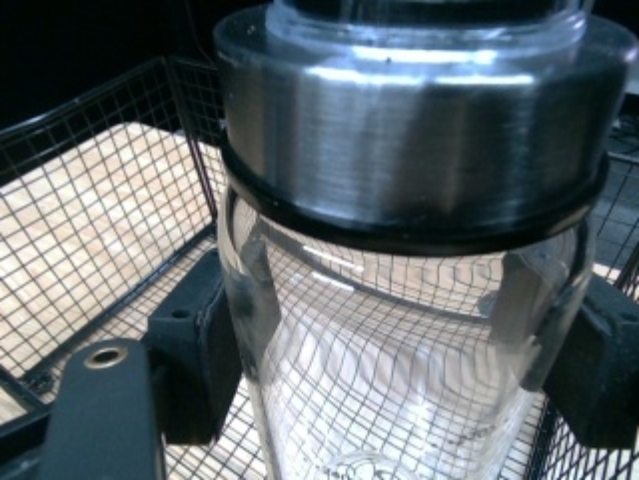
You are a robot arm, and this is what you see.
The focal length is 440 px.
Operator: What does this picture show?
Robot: It shows a black gripper holding a clear glass jar with a metal lid over a black wire basket.
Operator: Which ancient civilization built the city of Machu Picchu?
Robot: The Inca built Machu Picchu.
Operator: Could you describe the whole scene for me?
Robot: A clear glass jar with a brushed metal lid is held between two black gripper fingers. Behind and below it is a black wire mesh basket, with a light wood-grain surface visible through the mesh. The background at the top is mostly dark.
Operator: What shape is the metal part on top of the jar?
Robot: It is a short, round cylinder.
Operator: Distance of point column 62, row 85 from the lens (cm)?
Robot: About 103.8 cm.
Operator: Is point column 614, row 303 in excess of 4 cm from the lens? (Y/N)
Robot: Y.
